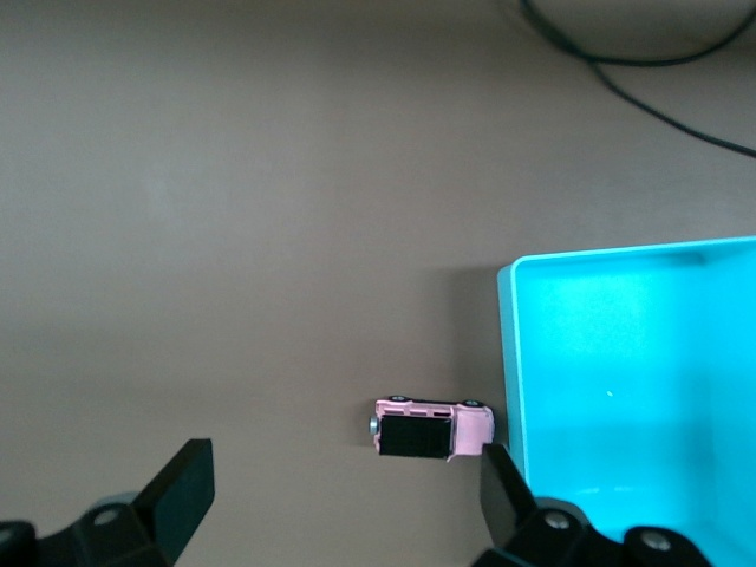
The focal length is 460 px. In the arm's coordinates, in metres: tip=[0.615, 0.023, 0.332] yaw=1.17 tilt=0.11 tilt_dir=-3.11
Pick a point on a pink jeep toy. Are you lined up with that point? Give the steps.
Pink jeep toy: at (408, 428)
Where the gripper would land: (382, 334)
Error right in the picture: about 0.026 m
Error up in the picture: about -0.089 m
Picture right, in the arm's axes = (cos(yaw), sin(yaw)) = (cos(1.17), sin(1.17)) = (0.390, 0.921)
Picture up, in the arm's axes = (-sin(yaw), cos(yaw)) = (-0.921, 0.390)
Move = error right * picture right + error up * picture up = 0.026 * (0.390, 0.921) + (-0.089) * (-0.921, 0.390) = (0.092, -0.011) m
Goal = tip + move = (0.615, 0.023) + (0.092, -0.011) = (0.707, 0.012) m
Length of the move = sqrt(0.092^2 + (-0.011)^2) = 0.093 m
Lined up (within 0.02 m)? 0.093 >= 0.02, so no
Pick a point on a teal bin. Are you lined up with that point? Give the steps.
Teal bin: at (631, 341)
Where the gripper would land: (382, 334)
Error right in the picture: about 0.269 m
Error up in the picture: about -0.010 m
Picture right, in the arm's axes = (cos(yaw), sin(yaw)) = (cos(1.17), sin(1.17)) = (0.390, 0.921)
Picture up, in the arm's axes = (-sin(yaw), cos(yaw)) = (-0.921, 0.390)
Move = error right * picture right + error up * picture up = 0.269 * (0.390, 0.921) + (-0.010) * (-0.921, 0.390) = (0.114, 0.244) m
Goal = tip + move = (0.615, 0.023) + (0.114, 0.244) = (0.729, 0.267) m
Length of the move = sqrt(0.114^2 + 0.244^2) = 0.269 m
Lined up (within 0.02 m)? 0.269 >= 0.02, so no
